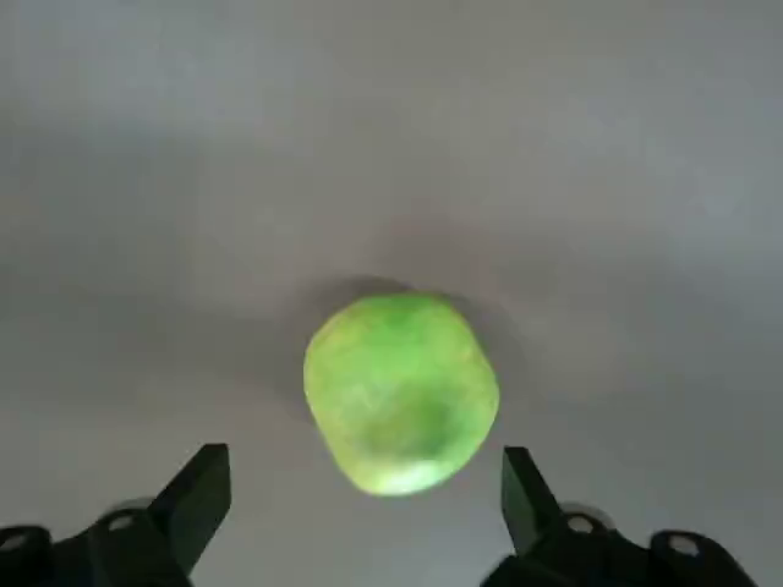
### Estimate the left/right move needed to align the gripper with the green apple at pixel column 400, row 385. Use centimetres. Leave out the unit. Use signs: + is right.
+1.0

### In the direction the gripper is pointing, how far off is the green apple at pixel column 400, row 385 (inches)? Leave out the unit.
0.8

